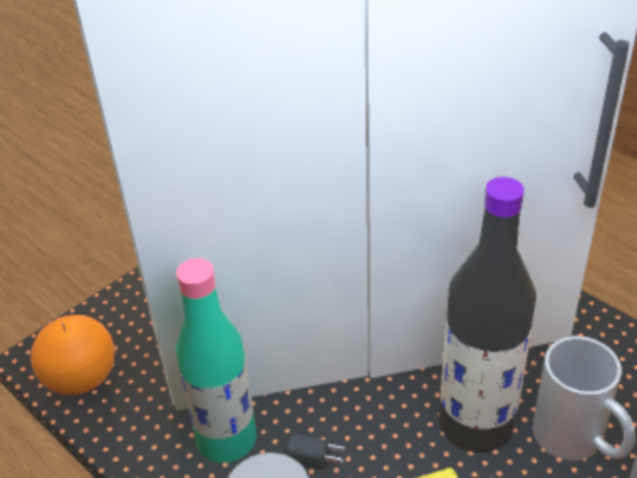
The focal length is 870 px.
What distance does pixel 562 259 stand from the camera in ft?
2.82

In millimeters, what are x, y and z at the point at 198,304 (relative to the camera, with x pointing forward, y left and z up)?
(728, 100, -54)

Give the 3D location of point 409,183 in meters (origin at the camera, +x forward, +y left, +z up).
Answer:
(0.753, -0.080, 0.048)

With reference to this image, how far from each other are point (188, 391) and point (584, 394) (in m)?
0.36

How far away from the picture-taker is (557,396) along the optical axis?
0.79 metres

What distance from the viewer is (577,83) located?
0.72 meters

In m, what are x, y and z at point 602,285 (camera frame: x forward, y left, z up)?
(2.085, -0.690, -0.114)

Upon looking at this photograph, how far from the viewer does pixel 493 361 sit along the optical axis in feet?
2.48

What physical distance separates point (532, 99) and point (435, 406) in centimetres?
34.2

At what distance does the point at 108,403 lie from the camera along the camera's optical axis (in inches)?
36.05

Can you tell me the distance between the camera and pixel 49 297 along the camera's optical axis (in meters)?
2.14

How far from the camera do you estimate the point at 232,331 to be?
770 millimetres

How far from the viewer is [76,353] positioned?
879 millimetres

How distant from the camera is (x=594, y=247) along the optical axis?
7.175ft
